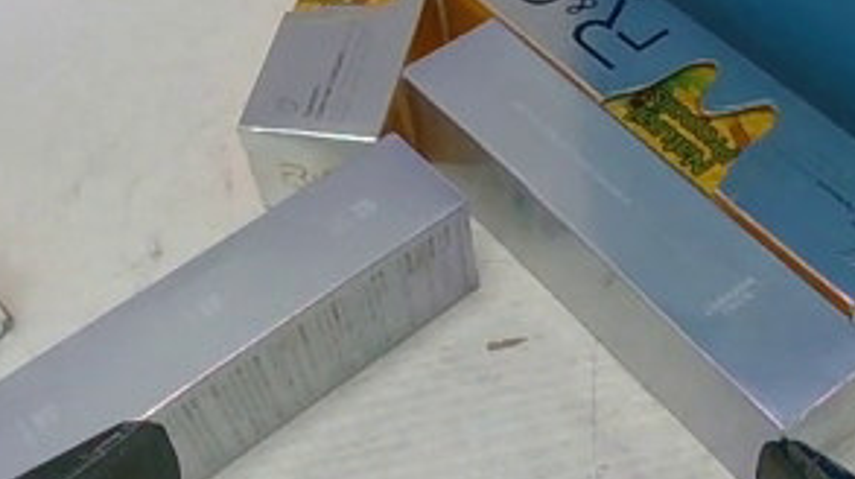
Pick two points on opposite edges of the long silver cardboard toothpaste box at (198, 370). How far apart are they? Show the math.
Actual size ~ 5.3 cm
Opposite edges: (148, 290), (247, 448)
Apparent size = sqrt((247 - 148)**2 + (448 - 290)**2) = 186 px
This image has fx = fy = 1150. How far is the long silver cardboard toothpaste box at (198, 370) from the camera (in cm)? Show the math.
Depth = focal length * actual size / apparent size = 1150 * 5.3 / 186 = 32.8 cm
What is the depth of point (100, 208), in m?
0.40
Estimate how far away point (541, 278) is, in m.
0.36
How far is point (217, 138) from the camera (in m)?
0.41
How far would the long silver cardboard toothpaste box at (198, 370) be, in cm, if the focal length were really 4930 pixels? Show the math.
Depth = focal length * actual size / apparent size = 4930 * 5.3 / 186 = 140.5 cm
